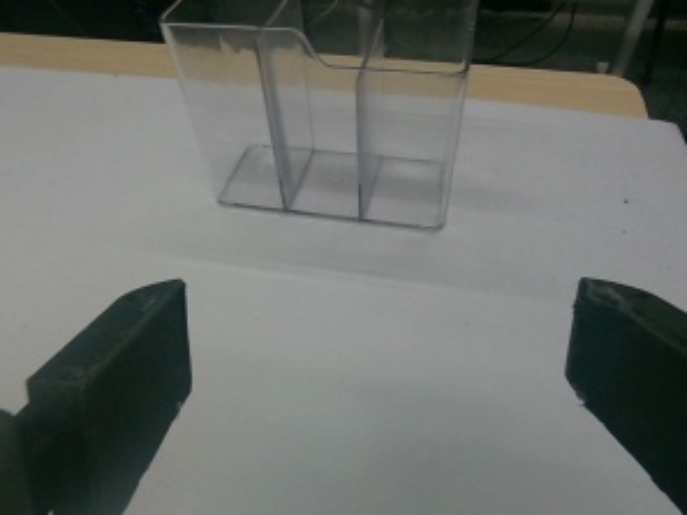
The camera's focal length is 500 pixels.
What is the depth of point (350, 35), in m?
0.25
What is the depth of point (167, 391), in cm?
8.7
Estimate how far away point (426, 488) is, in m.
0.18
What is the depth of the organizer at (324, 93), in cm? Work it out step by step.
Physical size ~ 12.5 cm
Edge pixels: (190, 114), (461, 114)
Apparent size = 461 - 190 = 271 px
Distance from the camera = focal length * physical size / apparent size = 500 * 12.5 / 271 = 23.1 cm
